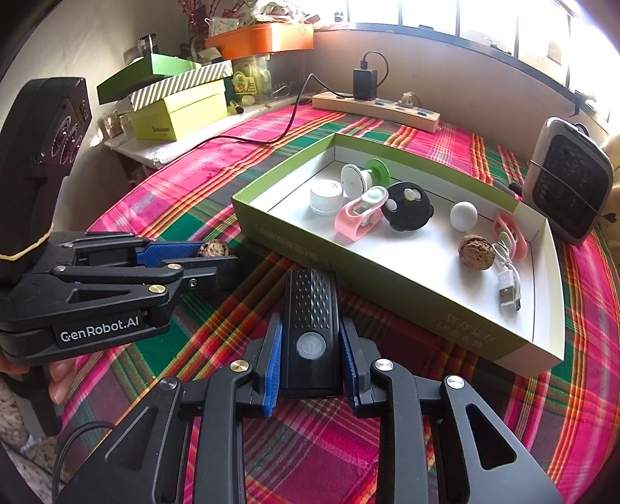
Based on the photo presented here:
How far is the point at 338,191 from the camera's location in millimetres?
179

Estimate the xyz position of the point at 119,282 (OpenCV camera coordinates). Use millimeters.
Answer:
(-80, 9, 77)

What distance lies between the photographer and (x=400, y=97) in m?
0.44

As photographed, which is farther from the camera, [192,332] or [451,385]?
[192,332]

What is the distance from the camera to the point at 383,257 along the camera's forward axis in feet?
0.52

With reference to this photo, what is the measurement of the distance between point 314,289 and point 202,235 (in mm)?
123

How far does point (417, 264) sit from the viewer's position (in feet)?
0.51

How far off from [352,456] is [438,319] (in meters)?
0.08

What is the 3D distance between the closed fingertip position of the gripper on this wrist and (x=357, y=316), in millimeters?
28

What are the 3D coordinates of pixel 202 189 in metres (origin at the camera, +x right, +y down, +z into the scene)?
(-0.115, -0.078, 0.235)

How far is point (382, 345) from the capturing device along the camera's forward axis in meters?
0.12

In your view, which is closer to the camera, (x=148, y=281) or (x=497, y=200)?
(x=148, y=281)

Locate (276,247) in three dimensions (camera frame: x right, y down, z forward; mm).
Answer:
(-21, -9, 158)

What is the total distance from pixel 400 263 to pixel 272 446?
13.6 cm

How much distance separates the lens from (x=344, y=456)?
86 mm

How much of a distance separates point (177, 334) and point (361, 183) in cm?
17.0

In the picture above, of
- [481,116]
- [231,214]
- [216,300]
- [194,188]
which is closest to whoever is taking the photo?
[216,300]

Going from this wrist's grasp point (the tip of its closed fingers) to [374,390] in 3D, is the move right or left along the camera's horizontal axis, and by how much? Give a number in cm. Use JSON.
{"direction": "right", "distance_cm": 2.1}

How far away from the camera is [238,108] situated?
43.1cm

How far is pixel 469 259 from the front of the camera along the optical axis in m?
0.14

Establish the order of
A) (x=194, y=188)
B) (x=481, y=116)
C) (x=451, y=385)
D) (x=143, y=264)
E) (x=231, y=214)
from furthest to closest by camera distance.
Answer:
(x=481, y=116), (x=194, y=188), (x=231, y=214), (x=143, y=264), (x=451, y=385)

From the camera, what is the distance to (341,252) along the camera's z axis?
0.393 feet

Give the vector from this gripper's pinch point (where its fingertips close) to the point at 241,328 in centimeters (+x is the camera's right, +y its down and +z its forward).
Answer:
(-4.0, 0.4, 0.4)

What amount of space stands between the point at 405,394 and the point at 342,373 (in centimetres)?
3.4

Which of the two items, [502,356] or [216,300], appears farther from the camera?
[216,300]

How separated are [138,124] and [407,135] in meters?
0.59

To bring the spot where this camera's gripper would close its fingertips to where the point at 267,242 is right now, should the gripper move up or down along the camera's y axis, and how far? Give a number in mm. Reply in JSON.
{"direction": "up", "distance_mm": 49}
